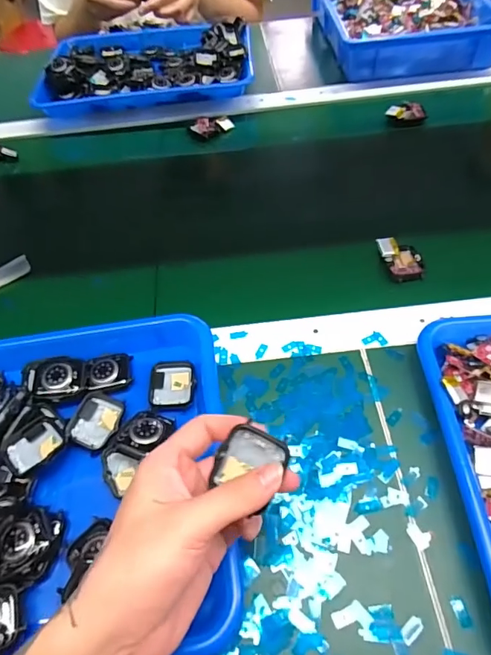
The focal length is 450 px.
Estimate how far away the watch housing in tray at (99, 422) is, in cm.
36.3
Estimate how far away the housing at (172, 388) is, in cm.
38.0
